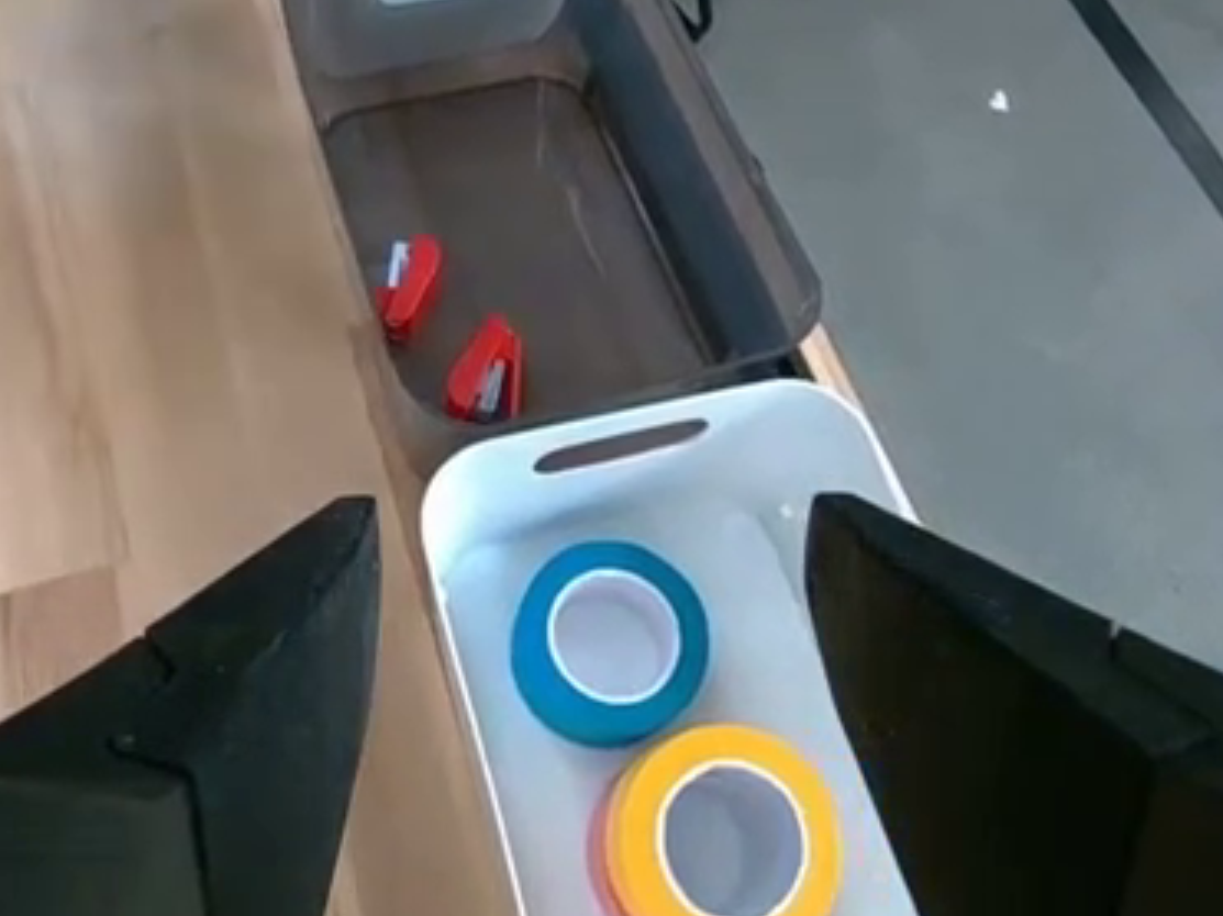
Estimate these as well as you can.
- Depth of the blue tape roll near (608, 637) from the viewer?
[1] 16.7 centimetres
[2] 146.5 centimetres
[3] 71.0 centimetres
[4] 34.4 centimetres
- [4] 34.4 centimetres
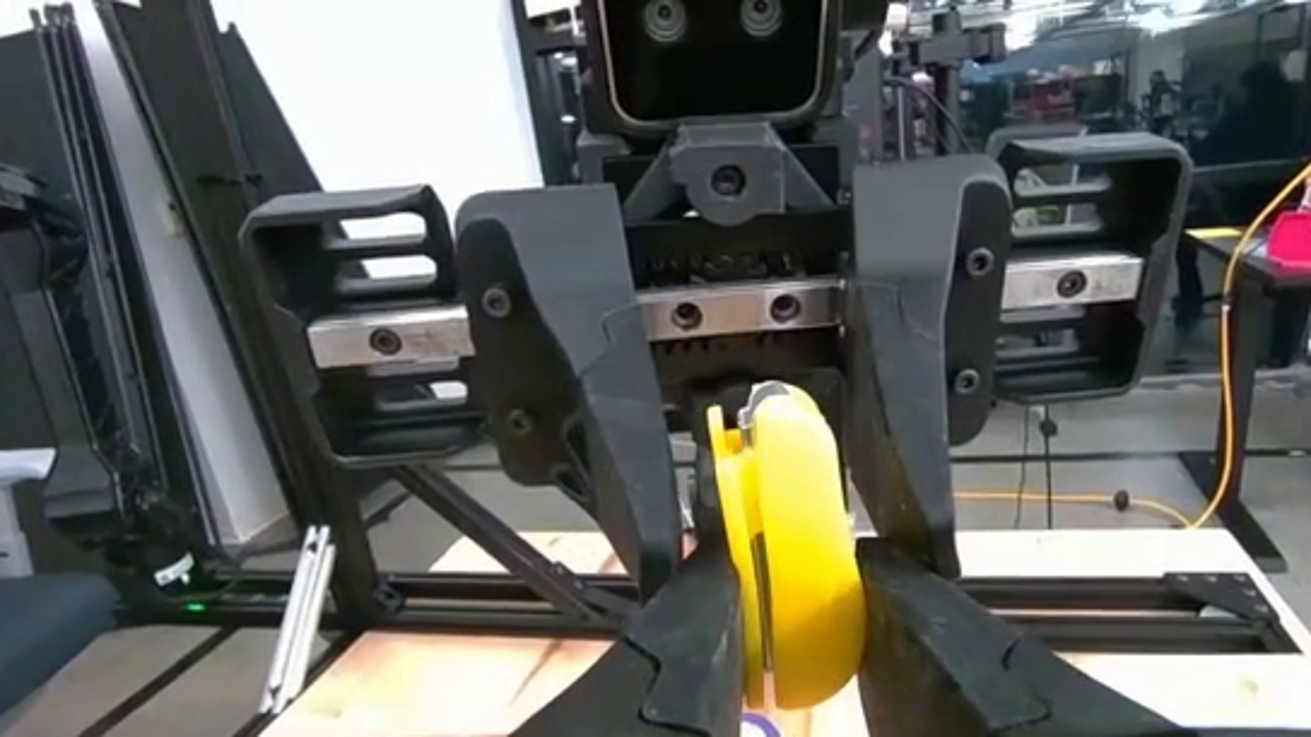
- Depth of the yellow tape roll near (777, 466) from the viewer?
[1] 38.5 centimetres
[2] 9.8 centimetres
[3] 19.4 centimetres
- [2] 9.8 centimetres
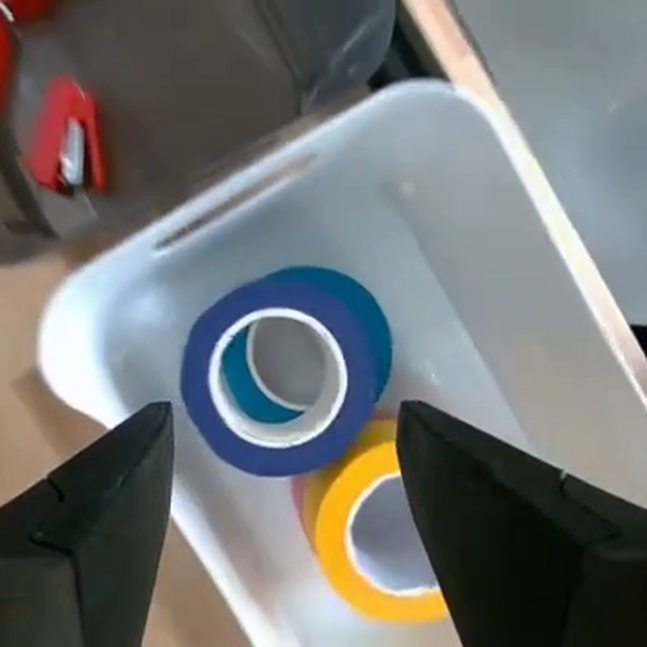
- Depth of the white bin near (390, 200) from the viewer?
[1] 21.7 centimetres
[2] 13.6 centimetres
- [1] 21.7 centimetres
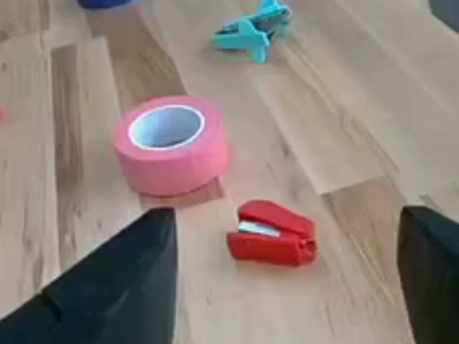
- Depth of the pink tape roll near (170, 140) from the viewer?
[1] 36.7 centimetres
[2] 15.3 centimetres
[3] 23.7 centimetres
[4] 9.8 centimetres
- [1] 36.7 centimetres
